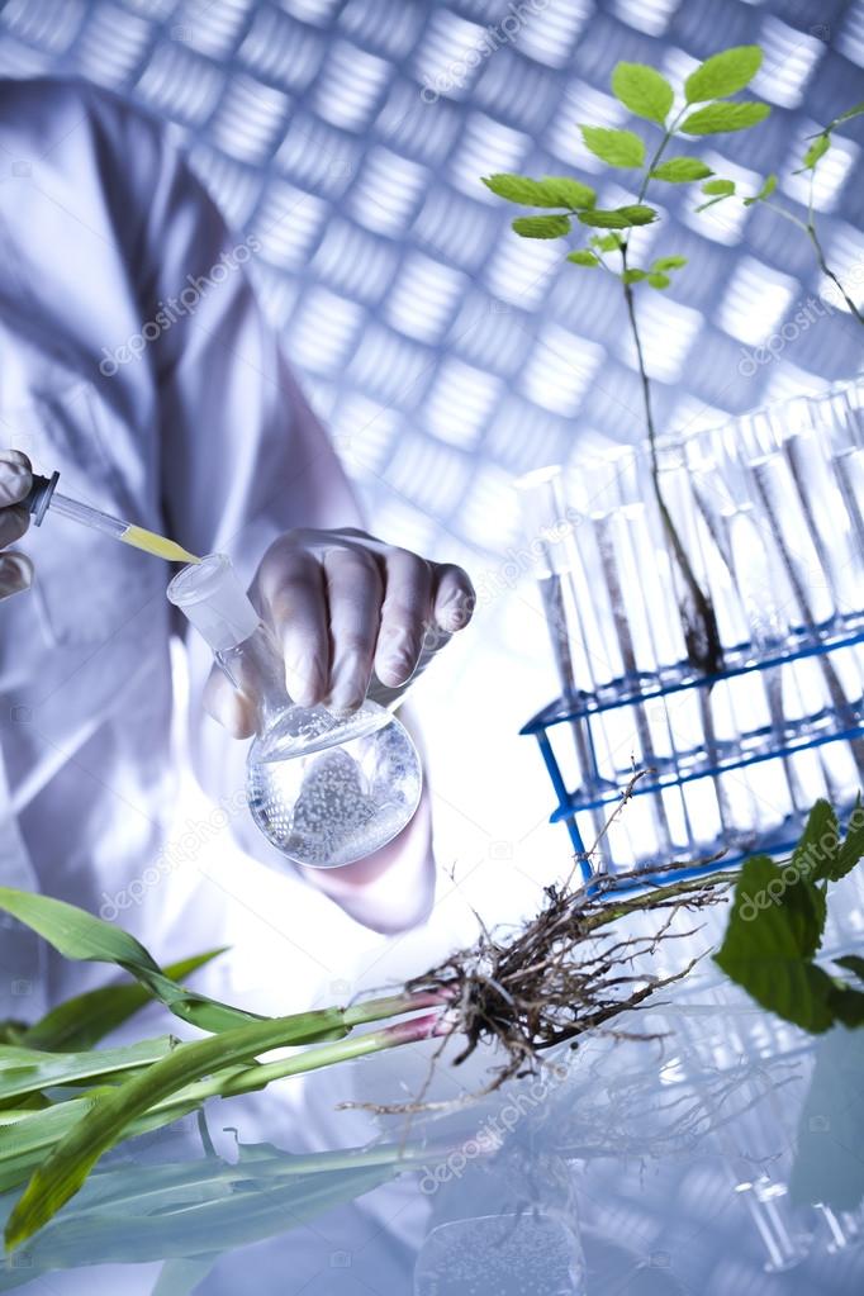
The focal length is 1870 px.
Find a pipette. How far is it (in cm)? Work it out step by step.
Pixel: (100, 521)
Endpoints: (31, 492), (198, 561)
Span in the image = √((198 - 31)² + (561 - 492)²) = 181 px
Physical span ≈ 7.3 cm
Distance from the camera = focal length × physical span / span in the image = 1870 × 7.3 / 181 = 75.4 cm
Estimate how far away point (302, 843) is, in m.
0.719
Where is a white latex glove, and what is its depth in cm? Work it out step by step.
Pixel: (347, 618)
Endpoints: (208, 680), (461, 569)
Span in the image = √((461 - 208)² + (680 - 569)²) = 276 px
Physical span ≈ 12.1 cm
Distance from the camera = focal length × physical span / span in the image = 1870 × 12.1 / 276 = 82.0 cm
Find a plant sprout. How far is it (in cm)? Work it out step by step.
Pixel: (628, 217)
Endpoints: (639, 66), (691, 663)
Span in the image = √((691 - 639)² + (663 - 66)²) = 599 px
Physical span ≈ 24.9 cm
Distance from the camera = focal length × physical span / span in the image = 1870 × 24.9 / 599 = 77.7 cm
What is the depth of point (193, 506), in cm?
116.1
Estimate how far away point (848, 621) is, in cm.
81.7
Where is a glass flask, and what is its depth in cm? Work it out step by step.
Pixel: (304, 745)
Endpoints: (188, 566), (378, 849)
Span in the image = √((378 - 188)² + (849 - 566)²) = 341 px
Physical span ≈ 13.0 cm
Distance from the camera = focal length × physical span / span in the image = 1870 × 13.0 / 341 = 71.3 cm
